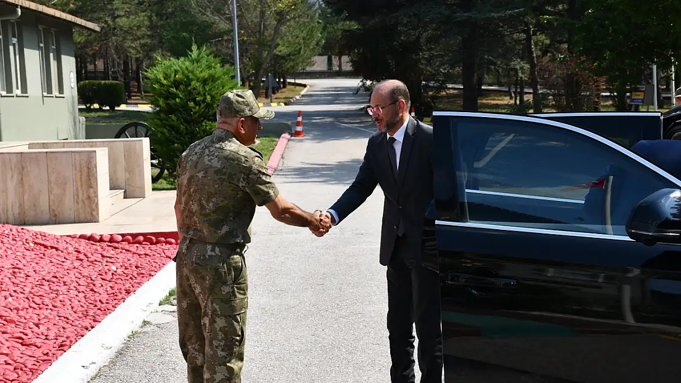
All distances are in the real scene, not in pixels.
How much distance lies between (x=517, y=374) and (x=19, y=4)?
15.5 meters

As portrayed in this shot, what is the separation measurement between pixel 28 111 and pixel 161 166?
4682 millimetres

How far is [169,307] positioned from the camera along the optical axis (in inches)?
275

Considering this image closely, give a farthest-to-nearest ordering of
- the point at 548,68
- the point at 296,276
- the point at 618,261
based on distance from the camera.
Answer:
the point at 548,68, the point at 296,276, the point at 618,261

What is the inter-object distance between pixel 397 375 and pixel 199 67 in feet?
35.1

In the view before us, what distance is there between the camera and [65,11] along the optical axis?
52.5m

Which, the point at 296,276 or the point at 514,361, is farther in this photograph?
the point at 296,276

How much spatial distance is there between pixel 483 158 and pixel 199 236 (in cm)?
147

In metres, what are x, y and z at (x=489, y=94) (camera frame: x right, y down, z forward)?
(11.82, -7.75, 65.06)

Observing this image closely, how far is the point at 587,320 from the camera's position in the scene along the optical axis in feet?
11.4

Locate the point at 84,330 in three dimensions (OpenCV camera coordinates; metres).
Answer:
(-1.92, 1.05, 6.15)

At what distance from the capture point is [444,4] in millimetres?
32219

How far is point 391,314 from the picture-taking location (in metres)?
4.66

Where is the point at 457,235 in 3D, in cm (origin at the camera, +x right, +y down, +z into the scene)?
(54, 20, 377)

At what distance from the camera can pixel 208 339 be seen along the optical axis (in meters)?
4.13

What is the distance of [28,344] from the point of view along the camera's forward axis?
5750 millimetres

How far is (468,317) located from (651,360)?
77cm

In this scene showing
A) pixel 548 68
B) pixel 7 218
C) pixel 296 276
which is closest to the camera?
pixel 296 276

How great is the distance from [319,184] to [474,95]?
20.4 metres

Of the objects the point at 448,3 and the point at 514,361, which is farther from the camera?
the point at 448,3

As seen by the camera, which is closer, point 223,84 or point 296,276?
point 296,276

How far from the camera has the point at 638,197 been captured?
371 cm

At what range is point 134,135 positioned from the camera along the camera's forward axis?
58.9ft
